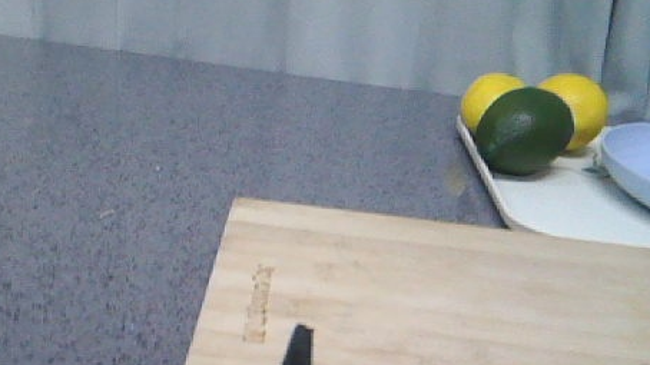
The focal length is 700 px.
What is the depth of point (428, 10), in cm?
74.7
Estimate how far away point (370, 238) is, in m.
0.411
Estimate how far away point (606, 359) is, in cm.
32.9
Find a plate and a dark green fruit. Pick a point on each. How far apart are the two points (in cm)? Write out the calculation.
Plate: pixel (647, 156), depth: about 63.0 cm
Dark green fruit: pixel (527, 128), depth: about 53.6 cm
Gap in the image plane: about 13.9 cm
Depth gap = 63.0 - 53.6 = 9.4 cm
Distance = sqrt(gap in the image plane^2 + depth gap^2) = sqrt(13.9^2 + 9.4^2) = 16.8 cm
